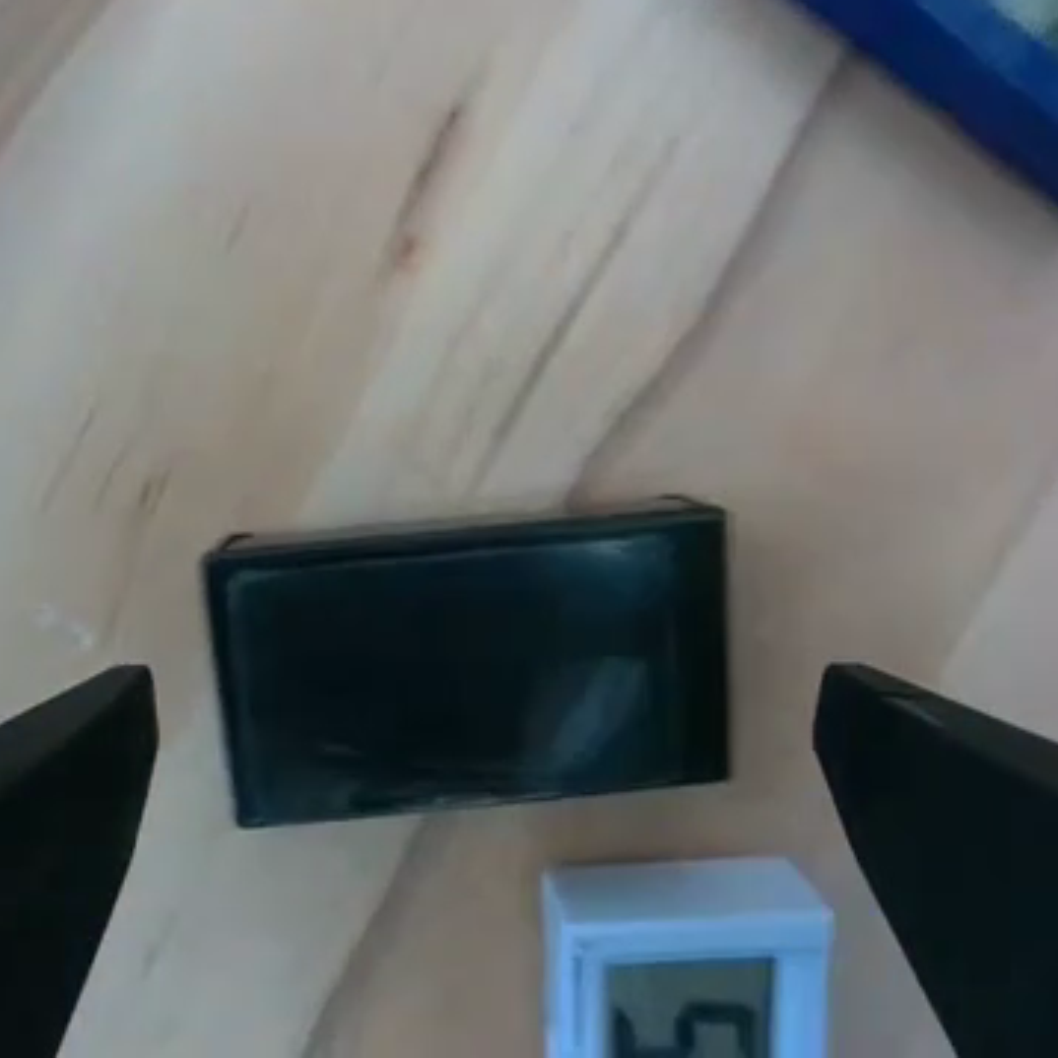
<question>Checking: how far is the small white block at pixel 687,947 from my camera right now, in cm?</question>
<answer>The depth is 11.7 centimeters.</answer>
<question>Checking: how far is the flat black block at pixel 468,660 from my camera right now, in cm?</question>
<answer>The depth is 11.0 centimeters.</answer>
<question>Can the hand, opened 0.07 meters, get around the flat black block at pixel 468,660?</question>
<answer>yes</answer>
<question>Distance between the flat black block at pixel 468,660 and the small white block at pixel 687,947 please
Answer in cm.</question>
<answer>Estimated: 4.6 centimeters.</answer>
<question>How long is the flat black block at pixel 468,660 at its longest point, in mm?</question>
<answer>Roughly 60 millimeters.</answer>
